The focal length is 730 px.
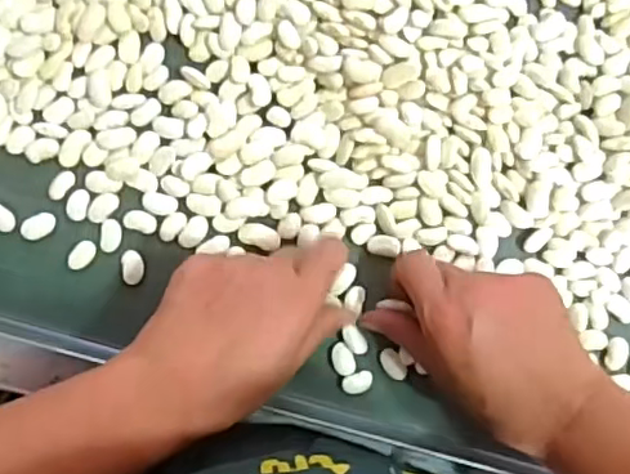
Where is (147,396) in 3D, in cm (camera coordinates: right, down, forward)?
(-8.0, 7.5, 34.8)

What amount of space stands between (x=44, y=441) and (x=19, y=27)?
0.253 m

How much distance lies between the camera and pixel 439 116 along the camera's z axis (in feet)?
1.504

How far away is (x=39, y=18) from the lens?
438 millimetres

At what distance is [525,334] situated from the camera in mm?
391

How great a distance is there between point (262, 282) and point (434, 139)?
15.1cm

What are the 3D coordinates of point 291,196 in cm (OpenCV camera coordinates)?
(-1.5, -2.5, 45.4)

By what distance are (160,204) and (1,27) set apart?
14.4 cm

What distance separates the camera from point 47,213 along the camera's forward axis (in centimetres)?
44.3

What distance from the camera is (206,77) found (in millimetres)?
451

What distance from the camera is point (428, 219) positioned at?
45.9cm

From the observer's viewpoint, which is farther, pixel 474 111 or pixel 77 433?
pixel 474 111

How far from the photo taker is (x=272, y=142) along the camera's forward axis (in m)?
0.452

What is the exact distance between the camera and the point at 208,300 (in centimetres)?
37.8

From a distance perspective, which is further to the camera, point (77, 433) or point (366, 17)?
point (366, 17)

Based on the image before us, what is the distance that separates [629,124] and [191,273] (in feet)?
0.967

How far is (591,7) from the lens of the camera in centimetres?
47.6

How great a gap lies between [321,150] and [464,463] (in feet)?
0.694

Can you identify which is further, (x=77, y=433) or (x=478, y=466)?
(x=478, y=466)

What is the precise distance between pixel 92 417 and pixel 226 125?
7.68 inches

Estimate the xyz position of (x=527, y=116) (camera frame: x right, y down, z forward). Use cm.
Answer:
(13.5, -7.7, 46.5)
